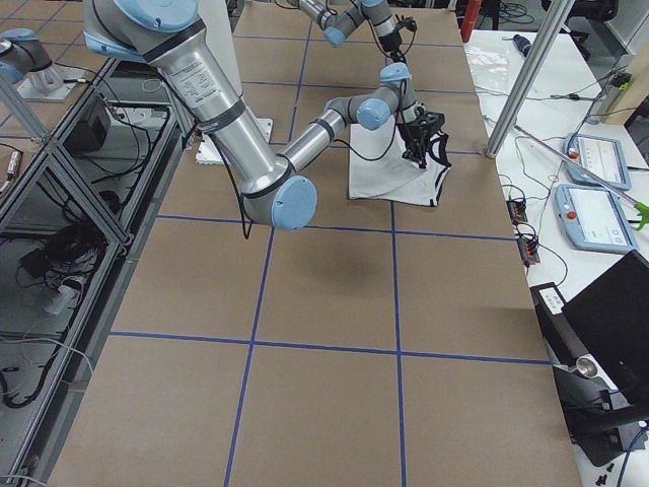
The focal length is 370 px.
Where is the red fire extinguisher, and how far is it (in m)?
(470, 15), 2.030 m
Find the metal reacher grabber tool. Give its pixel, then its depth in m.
(643, 210), 1.319 m
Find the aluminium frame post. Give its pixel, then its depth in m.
(538, 61), 1.113 m
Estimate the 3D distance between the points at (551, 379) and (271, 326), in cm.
74.9
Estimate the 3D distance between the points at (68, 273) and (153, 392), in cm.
134.9
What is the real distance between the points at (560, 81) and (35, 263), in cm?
291.0
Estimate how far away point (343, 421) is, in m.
0.912
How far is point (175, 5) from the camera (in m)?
0.549
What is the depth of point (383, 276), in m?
1.145
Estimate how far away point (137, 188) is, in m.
2.311
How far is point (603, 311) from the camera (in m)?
0.890
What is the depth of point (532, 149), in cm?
162.9
